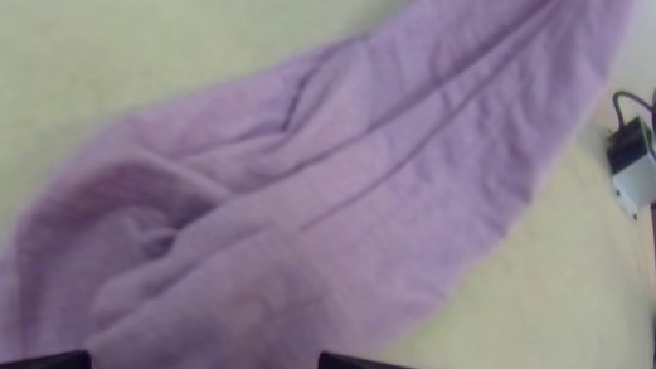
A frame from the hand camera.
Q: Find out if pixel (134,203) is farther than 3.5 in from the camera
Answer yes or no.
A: yes
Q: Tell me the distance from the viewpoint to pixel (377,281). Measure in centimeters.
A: 17.2 cm
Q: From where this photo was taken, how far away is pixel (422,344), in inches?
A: 7.9 in
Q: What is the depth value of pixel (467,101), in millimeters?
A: 212 mm
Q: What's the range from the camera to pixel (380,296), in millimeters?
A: 172 mm
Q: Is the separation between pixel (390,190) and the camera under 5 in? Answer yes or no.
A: no
